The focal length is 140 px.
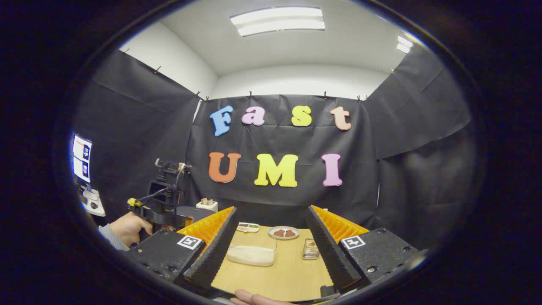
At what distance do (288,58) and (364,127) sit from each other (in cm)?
230.6

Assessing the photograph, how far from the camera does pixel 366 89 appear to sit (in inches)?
69.37

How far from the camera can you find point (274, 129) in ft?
4.24

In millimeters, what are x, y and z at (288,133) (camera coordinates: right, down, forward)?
(155, -236, 1266)

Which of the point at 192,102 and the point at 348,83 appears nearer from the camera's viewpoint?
the point at 192,102

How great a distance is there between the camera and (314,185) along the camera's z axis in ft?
3.46

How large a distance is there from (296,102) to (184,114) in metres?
1.20

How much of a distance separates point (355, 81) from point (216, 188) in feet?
9.74

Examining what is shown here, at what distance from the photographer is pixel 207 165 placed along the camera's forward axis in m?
1.20

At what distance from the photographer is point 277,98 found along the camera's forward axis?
1414 mm

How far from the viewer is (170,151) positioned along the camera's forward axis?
988mm

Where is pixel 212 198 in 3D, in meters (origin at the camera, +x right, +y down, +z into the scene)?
(-0.542, 0.443, 1.099)

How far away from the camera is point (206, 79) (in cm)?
215.3

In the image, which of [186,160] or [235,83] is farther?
[235,83]

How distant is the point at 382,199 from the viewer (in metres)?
0.82

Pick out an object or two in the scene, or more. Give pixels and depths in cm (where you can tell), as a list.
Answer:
- cooker (193, 210)
- plate (283, 232): 76.7 cm
- rice tray (252, 255)
- holder (311, 249): 43.0 cm

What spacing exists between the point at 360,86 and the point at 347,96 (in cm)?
101.3
